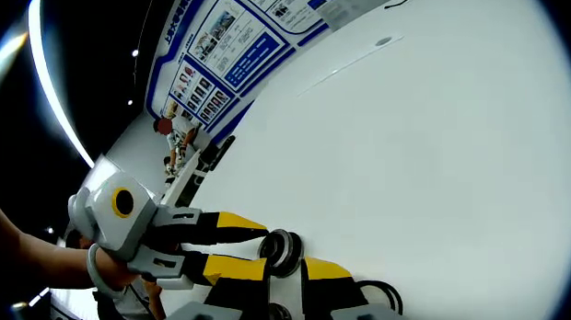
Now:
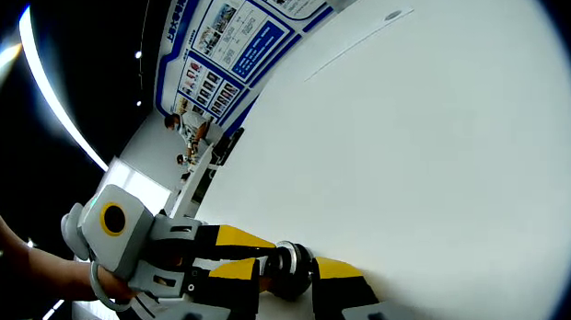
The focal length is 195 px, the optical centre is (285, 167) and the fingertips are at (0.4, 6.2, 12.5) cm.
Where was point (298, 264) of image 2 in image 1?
[291, 250]
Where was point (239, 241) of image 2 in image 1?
[237, 224]
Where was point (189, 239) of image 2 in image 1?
[192, 224]
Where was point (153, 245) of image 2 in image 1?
[154, 232]
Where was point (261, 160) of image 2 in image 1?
[253, 165]
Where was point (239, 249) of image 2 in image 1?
[236, 231]
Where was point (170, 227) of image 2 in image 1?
[173, 215]
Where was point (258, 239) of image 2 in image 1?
[253, 223]
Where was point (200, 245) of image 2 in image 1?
[201, 230]
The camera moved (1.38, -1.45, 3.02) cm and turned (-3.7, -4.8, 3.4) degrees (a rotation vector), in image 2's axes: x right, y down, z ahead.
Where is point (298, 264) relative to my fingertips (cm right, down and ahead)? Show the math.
Same point in image 1: (291, 250)
Lens distortion: too large to triangulate
Estimated depth ≈ 12.0 cm
Right of the camera ≈ 0.9 cm
Down from the camera ≈ 6.6 cm
From the fingertips = (right, down, depth) - fingertips = (0.9, 6.6, 12.0) - (0.4, 6.2, 12.5) = (0.5, 0.4, -0.5) cm
Is that point where the fingertips would close? yes
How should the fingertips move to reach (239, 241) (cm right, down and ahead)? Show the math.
Same point in image 1: (237, 224)
Lens distortion: small
With the camera's turn undone = (237, 224) rotated by (3.7, 4.8, -3.4) degrees = (258, 212)
Disparity in y = 212 - 241 = -29 px
Pixels from centre = 212 - 167 = 45 px
Depth = (focal length × move down - pixels from centre × move ahead) / disparity = (195 × (-1.45) - 45 × 3.02) / (-29) = (-282.75 - 135.9) / (-29) = -418.65 / (-29) = 14.4 cm
Right of the camera ≈ -3.6 cm
Down from the camera ≈ 5.9 cm
From the fingertips = (right, down, depth) - fingertips = (-3.6, 5.9, 14.4) - (0.4, 6.2, 12.5) = (-4.0, -0.3, 1.9) cm
Is that point where the fingertips would close? no
